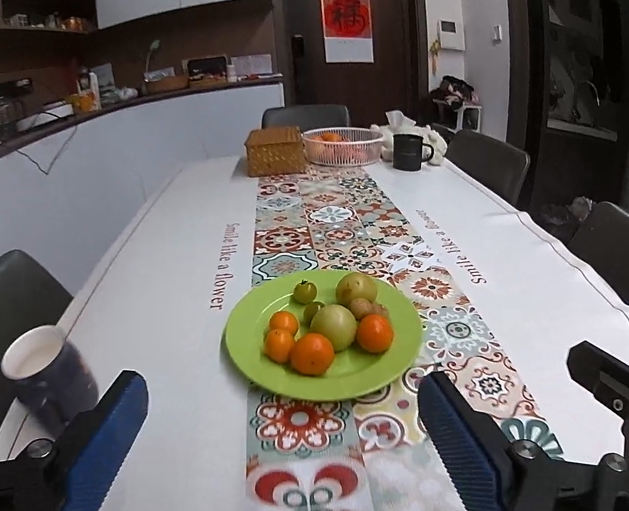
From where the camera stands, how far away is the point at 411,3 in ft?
6.34

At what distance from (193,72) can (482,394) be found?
2.17 metres

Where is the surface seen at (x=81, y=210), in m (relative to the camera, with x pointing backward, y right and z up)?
(-1.239, -0.937, 0.196)

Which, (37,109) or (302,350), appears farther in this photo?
(37,109)

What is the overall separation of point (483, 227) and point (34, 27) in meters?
1.91

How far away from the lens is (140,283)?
51.5 cm

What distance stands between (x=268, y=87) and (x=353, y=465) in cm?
192.1

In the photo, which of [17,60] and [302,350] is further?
[17,60]

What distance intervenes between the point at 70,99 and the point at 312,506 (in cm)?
194.3

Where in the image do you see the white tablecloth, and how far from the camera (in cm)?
(170,346), 39.2 cm

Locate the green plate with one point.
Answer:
(249, 355)

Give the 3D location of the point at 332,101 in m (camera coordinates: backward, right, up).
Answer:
(-2.317, 0.139, 1.059)

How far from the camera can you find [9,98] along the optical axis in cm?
109.1

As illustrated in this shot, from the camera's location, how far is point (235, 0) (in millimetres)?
1558

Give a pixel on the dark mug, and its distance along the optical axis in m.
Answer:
(50, 378), 0.245 m

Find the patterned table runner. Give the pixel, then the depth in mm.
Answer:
(315, 493), 240 mm

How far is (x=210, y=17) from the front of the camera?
1.78 metres

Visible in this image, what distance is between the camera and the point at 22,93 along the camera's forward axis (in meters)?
1.19

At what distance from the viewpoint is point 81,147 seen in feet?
4.03

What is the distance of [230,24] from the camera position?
5.996 feet

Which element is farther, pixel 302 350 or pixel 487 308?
pixel 487 308
